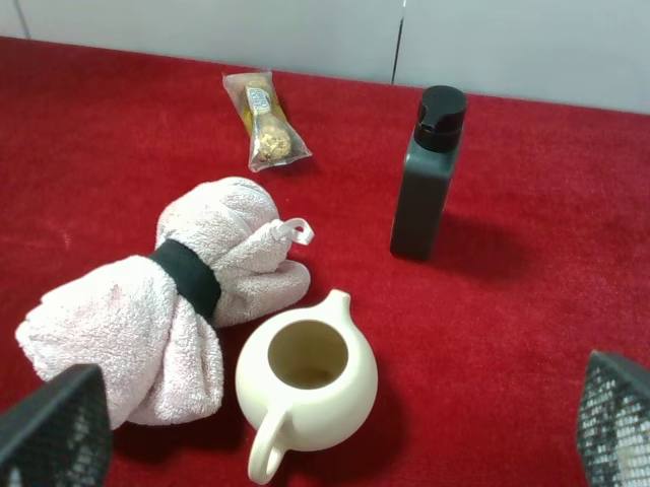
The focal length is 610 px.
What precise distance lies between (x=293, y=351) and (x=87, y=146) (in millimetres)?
299

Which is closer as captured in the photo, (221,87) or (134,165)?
(134,165)

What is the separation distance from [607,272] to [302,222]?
0.251 m

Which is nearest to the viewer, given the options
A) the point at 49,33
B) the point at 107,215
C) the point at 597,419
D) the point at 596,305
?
the point at 597,419

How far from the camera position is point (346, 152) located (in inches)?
22.39

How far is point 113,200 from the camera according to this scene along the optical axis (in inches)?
20.28

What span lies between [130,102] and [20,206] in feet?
0.513

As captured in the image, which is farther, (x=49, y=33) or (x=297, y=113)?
(x=49, y=33)

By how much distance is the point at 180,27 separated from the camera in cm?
63.0

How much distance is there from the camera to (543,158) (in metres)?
0.575

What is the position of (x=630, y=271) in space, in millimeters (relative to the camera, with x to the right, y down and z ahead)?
(243, 19, 488)

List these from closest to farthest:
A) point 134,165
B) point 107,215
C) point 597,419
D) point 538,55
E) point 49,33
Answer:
point 597,419
point 107,215
point 134,165
point 538,55
point 49,33

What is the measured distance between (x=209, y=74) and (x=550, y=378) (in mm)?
444

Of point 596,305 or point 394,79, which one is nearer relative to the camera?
point 596,305

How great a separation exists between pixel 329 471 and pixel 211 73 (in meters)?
0.435

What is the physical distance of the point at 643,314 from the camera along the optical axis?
0.462 m

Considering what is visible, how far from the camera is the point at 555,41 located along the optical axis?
0.586 meters

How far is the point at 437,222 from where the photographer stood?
1.469ft

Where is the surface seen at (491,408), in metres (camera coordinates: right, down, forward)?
(0.110, 0.106, 0.405)

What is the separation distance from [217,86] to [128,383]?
37.0cm

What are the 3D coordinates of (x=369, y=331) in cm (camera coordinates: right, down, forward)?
(3.3, 6.0, 44.0)

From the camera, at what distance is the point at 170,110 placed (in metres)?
0.599

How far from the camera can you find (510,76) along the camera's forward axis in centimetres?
61.9
